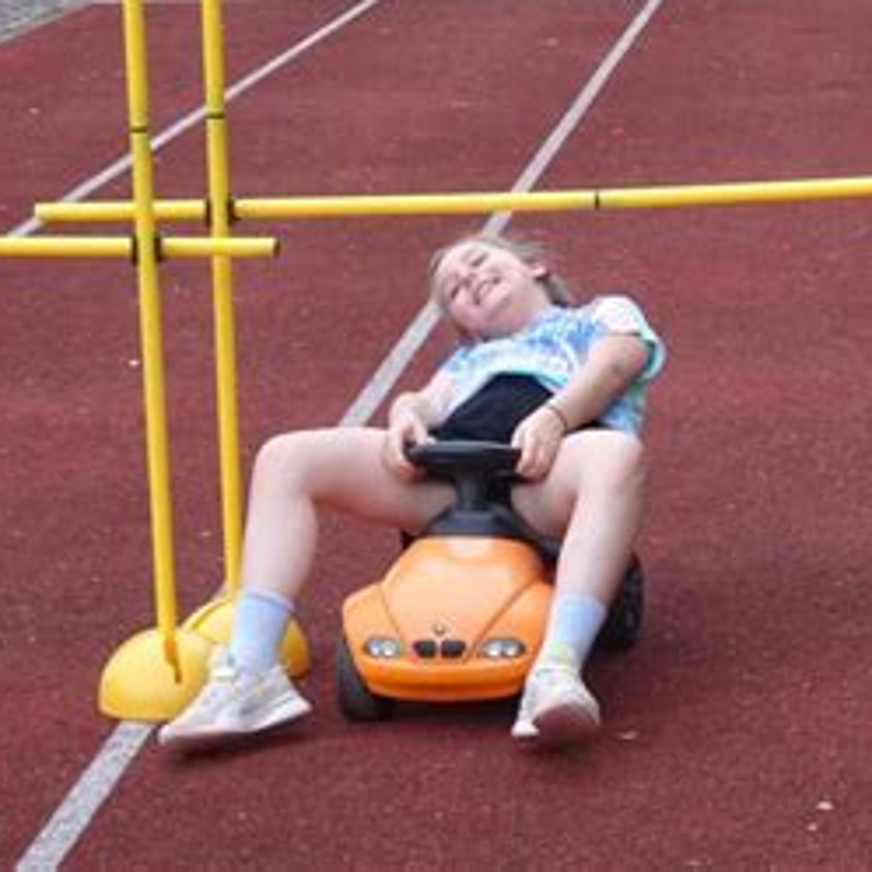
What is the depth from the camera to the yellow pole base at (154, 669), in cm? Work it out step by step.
Edge pixels: (99, 676), (206, 676)
Actual span parallel to the image plane ≈ 19.4 cm
Span in the image = 206 − 99 = 107 px
Focal length ≈ 2710 px
Distance from the camera = focal length × actual span / span in the image = 2710 × 19.4 / 107 = 491.3 cm
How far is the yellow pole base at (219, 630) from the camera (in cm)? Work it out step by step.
Edge pixels: (187, 619), (309, 666)
Actual span parallel to the image plane ≈ 24.4 cm
Span in the image = √((309 − 187)² + (666 − 619)²) = 131 px
Distance from the camera = focal length × actual span / span in the image = 2710 × 24.4 / 131 = 504.8 cm
